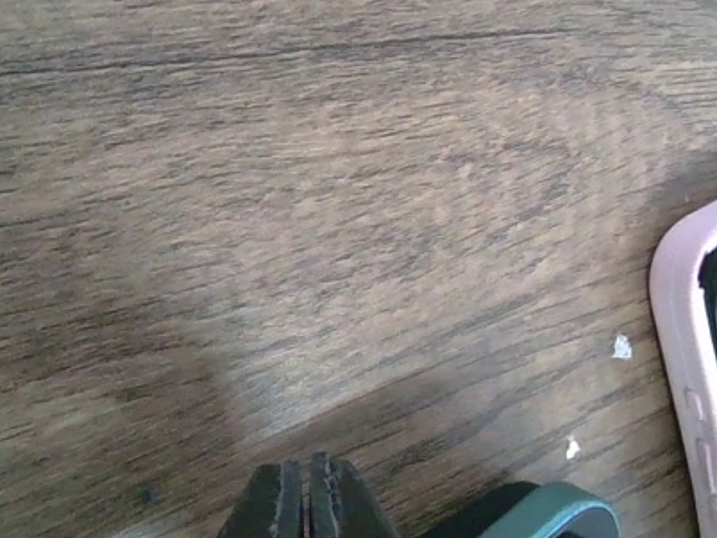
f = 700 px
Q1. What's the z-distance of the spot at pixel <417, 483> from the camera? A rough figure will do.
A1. ~12 cm

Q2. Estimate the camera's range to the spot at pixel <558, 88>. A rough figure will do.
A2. ~13 cm

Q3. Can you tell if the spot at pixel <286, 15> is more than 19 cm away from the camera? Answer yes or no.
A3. no

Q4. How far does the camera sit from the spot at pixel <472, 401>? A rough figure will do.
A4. ~13 cm

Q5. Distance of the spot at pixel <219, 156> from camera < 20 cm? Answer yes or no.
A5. yes

